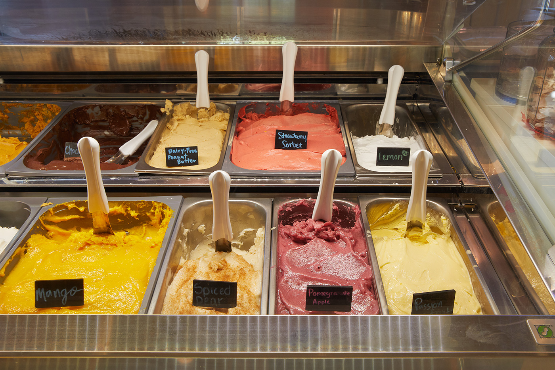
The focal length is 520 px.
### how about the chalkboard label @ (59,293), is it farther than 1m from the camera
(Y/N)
N

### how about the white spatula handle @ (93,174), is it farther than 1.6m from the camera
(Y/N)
N

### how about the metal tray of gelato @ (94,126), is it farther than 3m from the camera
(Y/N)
N

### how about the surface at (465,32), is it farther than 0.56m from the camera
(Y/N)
Y

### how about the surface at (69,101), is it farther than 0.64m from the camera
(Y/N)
Y

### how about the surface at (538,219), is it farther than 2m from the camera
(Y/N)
N

